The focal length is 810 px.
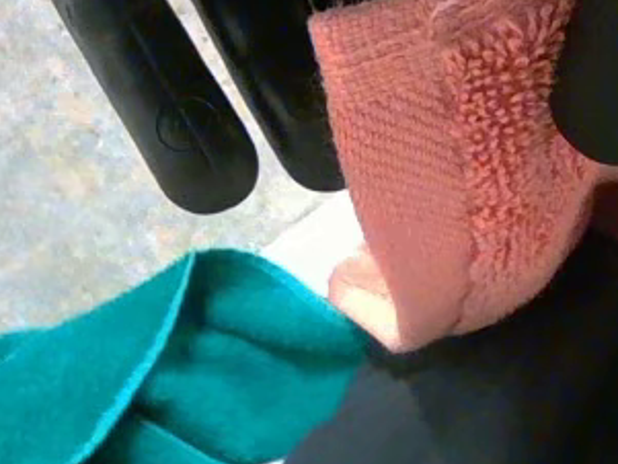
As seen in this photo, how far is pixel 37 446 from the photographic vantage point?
0.39 meters

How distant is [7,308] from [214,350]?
1.085 ft

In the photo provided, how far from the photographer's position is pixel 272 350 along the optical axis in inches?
17.42

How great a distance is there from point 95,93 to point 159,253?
147 millimetres

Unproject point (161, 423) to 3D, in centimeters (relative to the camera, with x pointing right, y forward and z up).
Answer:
(-7.3, 42.3, -9.6)

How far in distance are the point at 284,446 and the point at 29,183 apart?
15.25 inches

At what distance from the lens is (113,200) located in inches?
28.22

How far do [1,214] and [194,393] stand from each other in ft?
1.14

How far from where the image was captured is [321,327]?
42.5cm

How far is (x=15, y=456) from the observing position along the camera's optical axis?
0.39m

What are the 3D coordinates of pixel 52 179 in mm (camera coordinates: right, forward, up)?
(-211, 703, 44)

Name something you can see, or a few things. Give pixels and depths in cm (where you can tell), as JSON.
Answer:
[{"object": "towel", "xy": [440, 171]}, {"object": "green cloth", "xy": [72, 460], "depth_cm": 37.8}]

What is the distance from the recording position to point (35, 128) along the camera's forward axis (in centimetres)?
69.1

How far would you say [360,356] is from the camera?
1.354ft

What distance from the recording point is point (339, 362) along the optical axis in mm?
422
